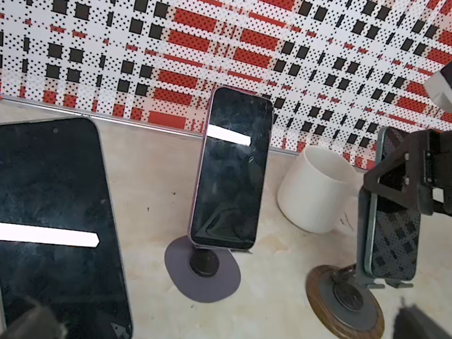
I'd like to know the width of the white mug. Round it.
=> Approximately 8 cm.
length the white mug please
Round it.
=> Approximately 12 cm.
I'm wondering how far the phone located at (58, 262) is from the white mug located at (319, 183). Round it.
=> Approximately 34 cm.
